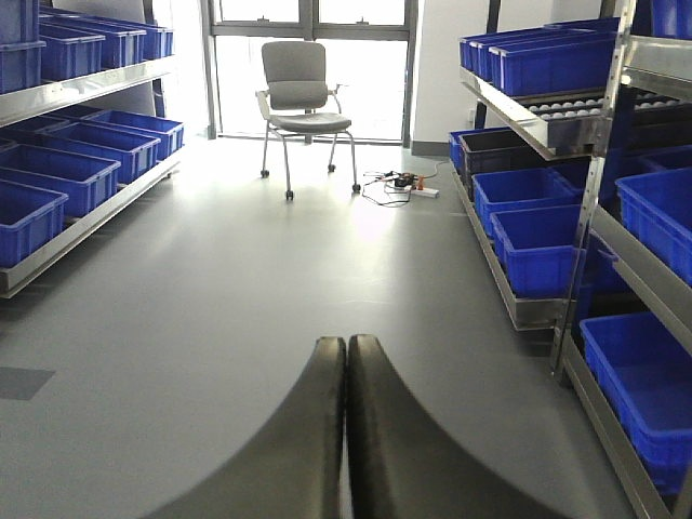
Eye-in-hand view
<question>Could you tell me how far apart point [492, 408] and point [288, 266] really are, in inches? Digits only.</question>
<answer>45.3</answer>
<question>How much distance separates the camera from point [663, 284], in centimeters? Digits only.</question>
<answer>105.9</answer>
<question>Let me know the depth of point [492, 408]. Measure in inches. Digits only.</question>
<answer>60.5</answer>
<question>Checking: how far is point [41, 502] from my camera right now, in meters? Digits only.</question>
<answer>1.221</answer>
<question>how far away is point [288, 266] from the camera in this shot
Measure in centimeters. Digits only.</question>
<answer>239.2</answer>
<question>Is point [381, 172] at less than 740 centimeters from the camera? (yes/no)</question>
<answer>yes</answer>
